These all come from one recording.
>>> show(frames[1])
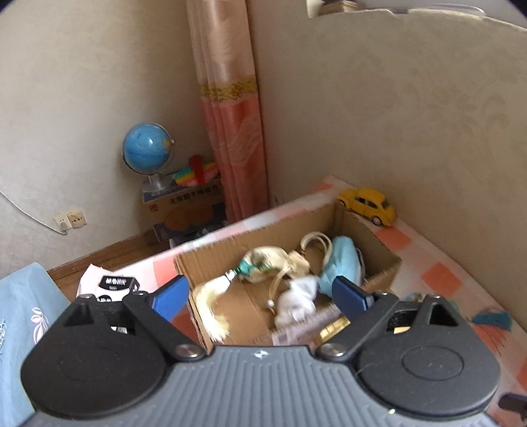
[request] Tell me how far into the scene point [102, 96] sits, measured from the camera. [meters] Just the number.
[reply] 0.770
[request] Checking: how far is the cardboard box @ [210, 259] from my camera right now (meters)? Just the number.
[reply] 0.294
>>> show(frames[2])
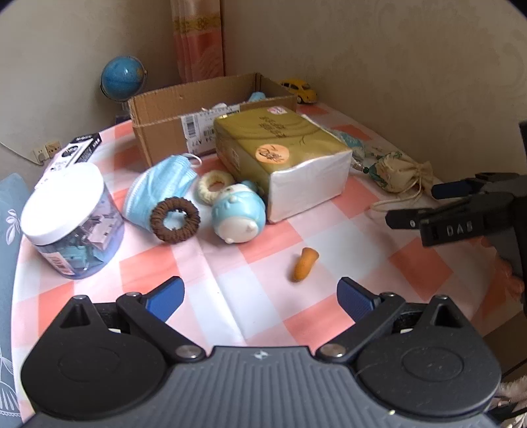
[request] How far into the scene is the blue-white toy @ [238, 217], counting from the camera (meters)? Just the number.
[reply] 0.189
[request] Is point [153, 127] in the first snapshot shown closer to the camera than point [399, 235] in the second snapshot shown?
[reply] no
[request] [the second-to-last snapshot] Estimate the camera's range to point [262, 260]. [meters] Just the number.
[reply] 0.270
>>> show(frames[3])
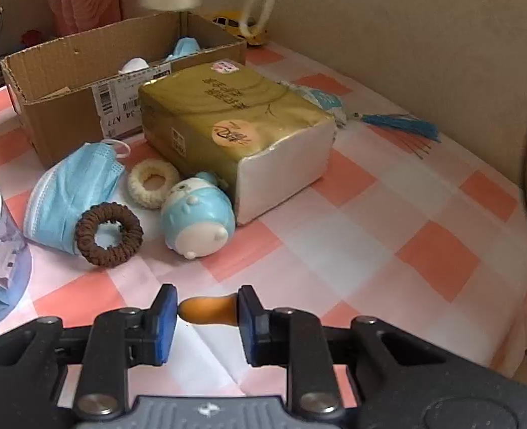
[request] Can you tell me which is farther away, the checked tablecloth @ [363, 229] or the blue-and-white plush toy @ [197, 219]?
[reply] checked tablecloth
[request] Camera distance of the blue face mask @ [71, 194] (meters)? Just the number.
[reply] 0.233
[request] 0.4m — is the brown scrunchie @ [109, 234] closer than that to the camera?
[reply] yes
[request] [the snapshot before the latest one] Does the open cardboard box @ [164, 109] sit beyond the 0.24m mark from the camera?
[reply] yes
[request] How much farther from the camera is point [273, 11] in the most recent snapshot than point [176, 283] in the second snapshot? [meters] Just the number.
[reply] 0.368
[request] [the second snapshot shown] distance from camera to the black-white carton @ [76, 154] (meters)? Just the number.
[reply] 0.312
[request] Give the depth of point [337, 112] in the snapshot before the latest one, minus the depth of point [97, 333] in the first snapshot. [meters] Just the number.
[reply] 0.372
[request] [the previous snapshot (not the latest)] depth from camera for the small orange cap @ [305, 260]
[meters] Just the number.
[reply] 0.191
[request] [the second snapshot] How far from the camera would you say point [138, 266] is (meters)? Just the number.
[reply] 0.200
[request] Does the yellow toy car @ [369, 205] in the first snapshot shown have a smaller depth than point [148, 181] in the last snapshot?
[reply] no
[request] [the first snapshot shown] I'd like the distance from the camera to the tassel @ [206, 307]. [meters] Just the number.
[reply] 0.249
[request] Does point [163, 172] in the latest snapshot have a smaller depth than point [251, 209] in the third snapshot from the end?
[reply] yes
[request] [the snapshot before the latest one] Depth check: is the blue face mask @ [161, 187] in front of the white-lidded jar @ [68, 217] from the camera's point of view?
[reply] no
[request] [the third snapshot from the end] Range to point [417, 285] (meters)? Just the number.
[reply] 0.277
